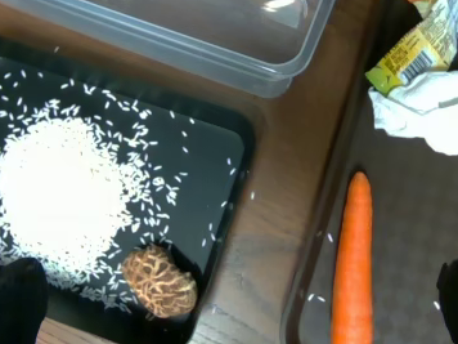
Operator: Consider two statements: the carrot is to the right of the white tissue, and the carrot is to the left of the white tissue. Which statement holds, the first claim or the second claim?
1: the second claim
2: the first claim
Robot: 1: the second claim
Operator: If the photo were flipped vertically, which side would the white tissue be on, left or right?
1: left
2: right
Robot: 2: right
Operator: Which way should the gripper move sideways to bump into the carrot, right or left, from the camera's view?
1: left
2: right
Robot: 2: right
